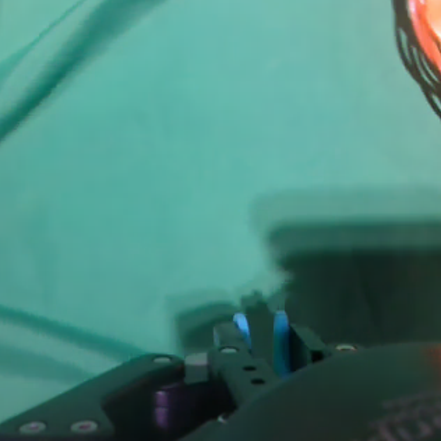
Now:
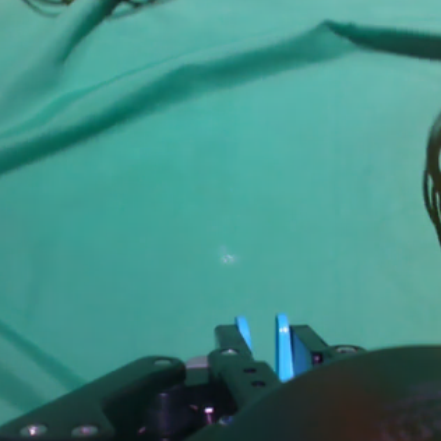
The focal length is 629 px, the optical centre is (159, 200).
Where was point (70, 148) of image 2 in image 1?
[25, 122]
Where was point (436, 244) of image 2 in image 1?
[423, 100]
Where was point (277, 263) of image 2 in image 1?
[268, 172]
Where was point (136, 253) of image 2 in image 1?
[128, 206]
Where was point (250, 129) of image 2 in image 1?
[199, 40]
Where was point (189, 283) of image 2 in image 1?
[189, 219]
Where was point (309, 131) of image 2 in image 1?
[261, 23]
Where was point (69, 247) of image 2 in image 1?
[62, 221]
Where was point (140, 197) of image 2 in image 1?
[112, 150]
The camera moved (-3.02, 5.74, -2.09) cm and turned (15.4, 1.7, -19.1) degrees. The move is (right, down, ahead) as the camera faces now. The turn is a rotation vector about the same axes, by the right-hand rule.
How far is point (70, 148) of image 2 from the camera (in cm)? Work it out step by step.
Same point in image 1: (25, 122)
Lens distortion: small
With the camera's turn undone = (25, 122) rotated by (-15.4, -1.7, 19.1) degrees = (11, 246)
Shift in y = 246 - 148 = 98 px
Pixels from centre = 246 - 200 = 46 px
Depth = (focal length * move down - pixels from centre * move ahead) / shift = (629 * 5.74 - 46 * (-2.09)) / 98 = (3610.46 - (-96.14)) / 98 = 3706.6 / 98 = 37.8 cm
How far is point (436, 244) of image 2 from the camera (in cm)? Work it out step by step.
Same point in image 1: (423, 100)
Lens distortion: small
With the camera's turn undone = (423, 100) rotated by (-15.4, -1.7, 19.1) degrees = (395, 356)
Shift in y = 356 - 244 = 112 px
Pixels from centre = 356 - 200 = 156 px
Depth = (focal length * move down - pixels from centre * move ahead) / shift = (629 * 5.74 - 156 * (-2.09)) / 112 = (3610.46 - (-326.04)) / 112 = 3936.5 / 112 = 35.1 cm
